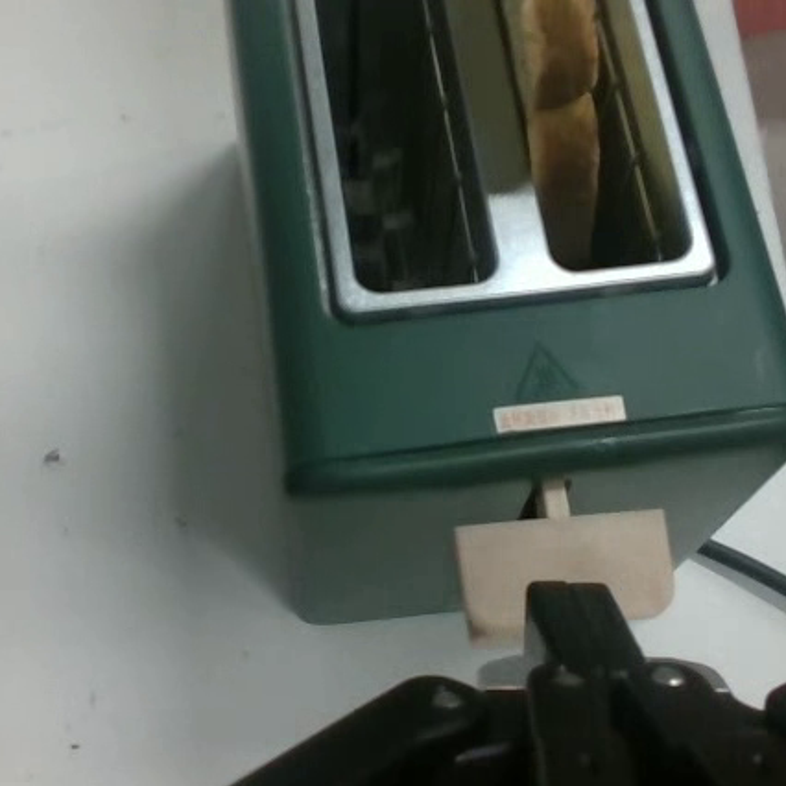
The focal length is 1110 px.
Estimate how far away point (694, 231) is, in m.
0.276
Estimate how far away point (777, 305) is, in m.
0.274
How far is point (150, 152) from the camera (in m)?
0.482
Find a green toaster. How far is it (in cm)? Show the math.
Pixel: (460, 369)
Endpoints: (270, 313), (769, 261)
Apparent size = √((769 - 270)² + (313 - 261)²) = 502 px
True size ≈ 12.4 cm
Distance = focal length × true size / apparent size = 1110 × 12.4 / 502 = 27.4 cm
